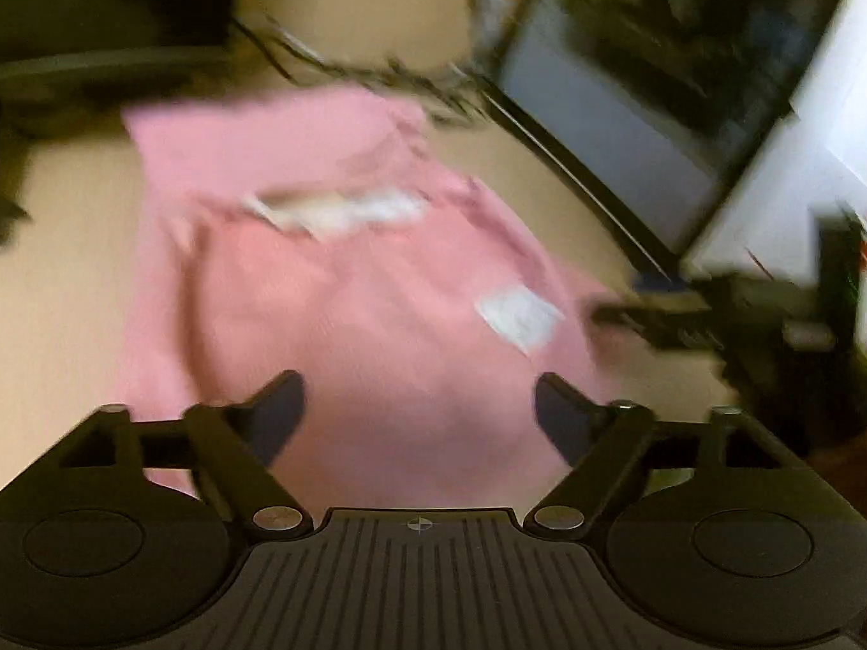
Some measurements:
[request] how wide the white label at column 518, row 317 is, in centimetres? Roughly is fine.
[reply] About 5 cm.
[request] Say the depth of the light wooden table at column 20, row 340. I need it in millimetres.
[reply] That's 182 mm.
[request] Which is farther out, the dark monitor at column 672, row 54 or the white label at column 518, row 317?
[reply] The dark monitor is more distant.
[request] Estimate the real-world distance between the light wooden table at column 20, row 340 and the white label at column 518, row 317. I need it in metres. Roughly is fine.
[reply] Just about 0.30 m.
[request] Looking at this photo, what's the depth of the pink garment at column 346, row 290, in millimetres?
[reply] I'd estimate 274 mm.
